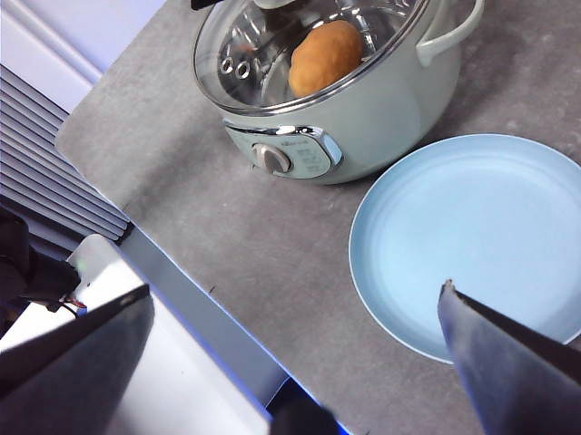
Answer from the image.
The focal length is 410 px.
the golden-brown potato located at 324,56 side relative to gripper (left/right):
Right
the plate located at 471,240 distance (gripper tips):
26.4 cm
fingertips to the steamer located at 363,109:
23.6 cm
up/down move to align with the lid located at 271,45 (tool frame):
8.5 cm up
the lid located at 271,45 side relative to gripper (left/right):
Left
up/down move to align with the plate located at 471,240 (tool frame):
7.4 cm down
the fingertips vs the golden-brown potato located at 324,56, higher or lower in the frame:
Lower
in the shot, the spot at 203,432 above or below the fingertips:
Below
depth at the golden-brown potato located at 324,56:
38.7 cm
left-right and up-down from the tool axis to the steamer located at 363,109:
5.4 cm right, then 3.3 cm up
